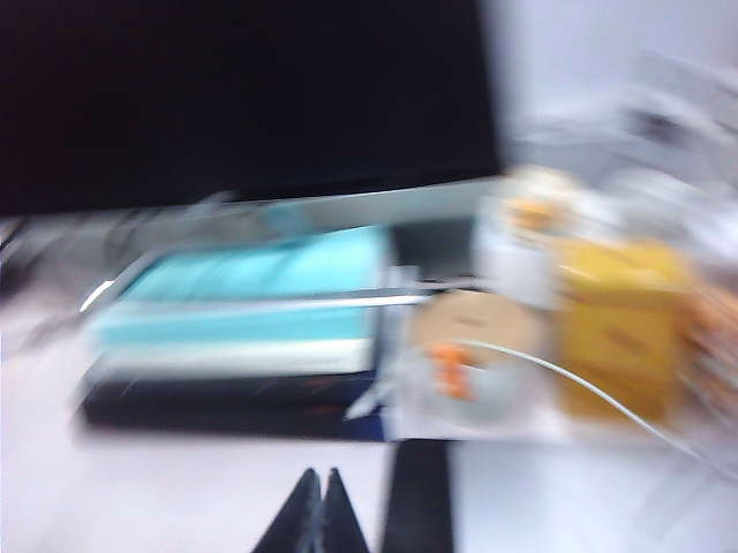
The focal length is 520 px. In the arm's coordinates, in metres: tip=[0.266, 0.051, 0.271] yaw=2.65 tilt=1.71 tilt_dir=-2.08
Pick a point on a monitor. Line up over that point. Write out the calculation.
Monitor: at (231, 92)
Where the gripper would land: below the picture
Gap right in the picture ≈ -0.109 m
Gap up in the picture ≈ 0.373 m
Picture right, in the arm's axes = (cos(yaw), sin(yaw)) = (cos(2.65), sin(2.65)) = (-0.882, 0.472)
Picture up, in the arm's axes = (-sin(yaw), cos(yaw)) = (-0.472, -0.882)
Move = gap right × picture right + gap up × picture up = -0.109 × (-0.882, 0.472) + 0.373 × (-0.472, -0.882) = (-0.080, -0.380) m
New position = tip + move = (0.266, 0.051) + (-0.080, -0.380) = (0.186, -0.329) m
Length of the move = √((-0.080)² + (-0.380)²) = 0.388 m
Lined up to begin with (within 0.02 m)? 0.388 ≥ 0.02, so no
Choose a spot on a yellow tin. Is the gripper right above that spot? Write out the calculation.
Yellow tin: at (624, 328)
Where the gripper would land: below the picture
Gap right in the picture ≈ 0.167 m
Gap up in the picture ≈ 0.267 m
Picture right, in the arm's axes = (cos(yaw), sin(yaw)) = (cos(2.65), sin(2.65)) = (-0.882, 0.472)
Picture up, in the arm's axes = (-sin(yaw), cos(yaw)) = (-0.472, -0.882)
Move = gap right × picture right + gap up × picture up = 0.167 × (-0.882, 0.472) + 0.267 × (-0.472, -0.882) = (-0.273, -0.157) m
New position = tip + move = (0.266, 0.051) + (-0.273, -0.157) = (-0.007, -0.106) m
Length of the move = √((-0.273)² + (-0.157)²) = 0.315 m
Lined up (within 0.02 m)? 0.315 ≥ 0.02, so no
